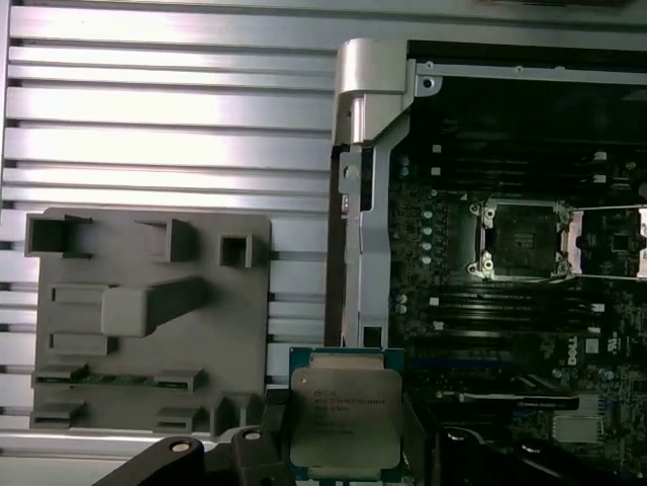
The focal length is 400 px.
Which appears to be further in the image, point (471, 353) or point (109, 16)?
point (109, 16)

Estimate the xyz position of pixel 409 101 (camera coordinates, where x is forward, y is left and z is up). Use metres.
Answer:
(0.222, -0.049, 0.081)

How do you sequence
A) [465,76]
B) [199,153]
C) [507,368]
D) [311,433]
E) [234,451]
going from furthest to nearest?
[199,153] → [507,368] → [465,76] → [311,433] → [234,451]

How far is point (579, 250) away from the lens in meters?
0.355

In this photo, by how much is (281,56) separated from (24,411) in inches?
16.75

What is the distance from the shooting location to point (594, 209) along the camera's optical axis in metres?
0.367

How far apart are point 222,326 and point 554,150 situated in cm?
35.0

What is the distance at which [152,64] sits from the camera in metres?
0.391

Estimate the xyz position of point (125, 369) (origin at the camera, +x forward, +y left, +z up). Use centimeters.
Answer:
(37.9, 18.6, -11.6)

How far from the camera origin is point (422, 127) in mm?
340

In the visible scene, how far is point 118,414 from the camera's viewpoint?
37.7cm

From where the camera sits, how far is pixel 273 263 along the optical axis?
38.8 centimetres

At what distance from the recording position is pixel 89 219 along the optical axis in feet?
1.239

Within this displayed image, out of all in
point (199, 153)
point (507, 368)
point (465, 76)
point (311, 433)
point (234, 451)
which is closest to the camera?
point (234, 451)

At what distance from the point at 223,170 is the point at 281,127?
0.230ft

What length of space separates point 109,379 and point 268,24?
370 millimetres

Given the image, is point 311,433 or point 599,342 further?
point 599,342

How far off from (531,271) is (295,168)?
0.240 meters

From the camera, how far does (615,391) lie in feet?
1.203

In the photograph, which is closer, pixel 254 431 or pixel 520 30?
pixel 254 431

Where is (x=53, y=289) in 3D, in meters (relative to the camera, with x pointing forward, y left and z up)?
(0.368, 0.249, -0.039)

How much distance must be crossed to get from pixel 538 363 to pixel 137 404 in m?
0.377

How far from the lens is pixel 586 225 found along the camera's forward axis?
1.208 ft
